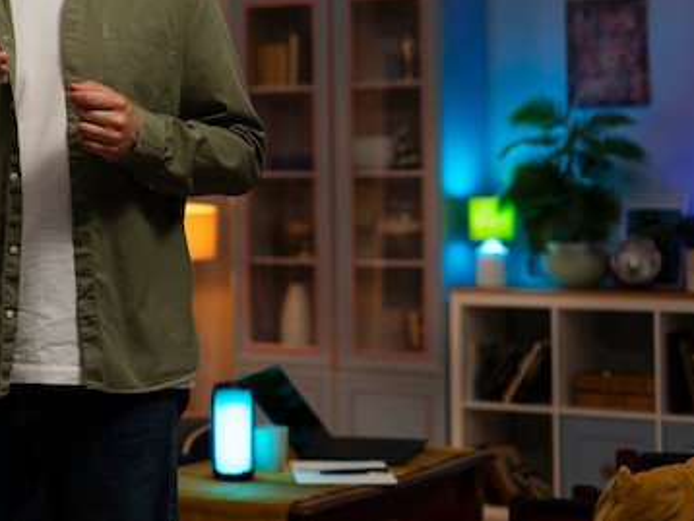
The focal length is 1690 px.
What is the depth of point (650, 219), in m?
5.88
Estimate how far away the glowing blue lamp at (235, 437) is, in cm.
401.6
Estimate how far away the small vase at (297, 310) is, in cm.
637.1
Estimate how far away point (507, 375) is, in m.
5.88
